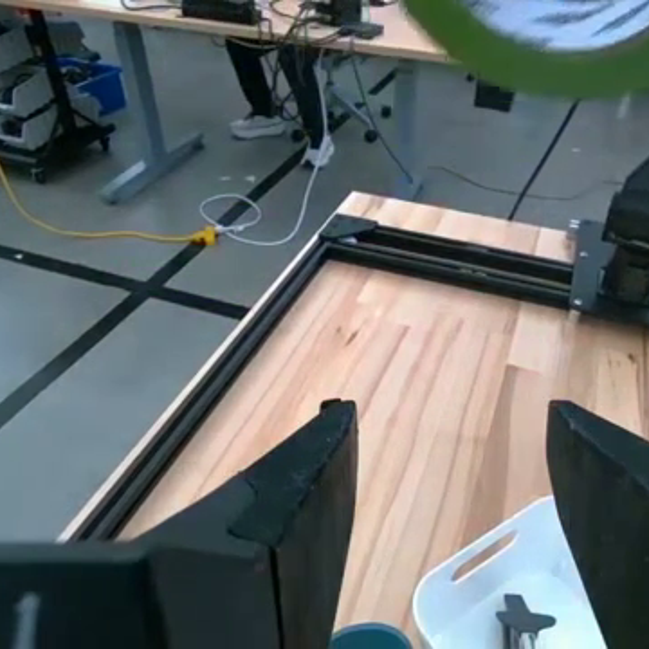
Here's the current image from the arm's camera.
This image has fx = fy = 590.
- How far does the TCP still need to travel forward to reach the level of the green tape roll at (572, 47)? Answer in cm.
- About 11.9 centimeters.
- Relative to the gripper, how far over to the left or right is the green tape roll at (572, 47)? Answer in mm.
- 46 millimeters to the right, more or less.
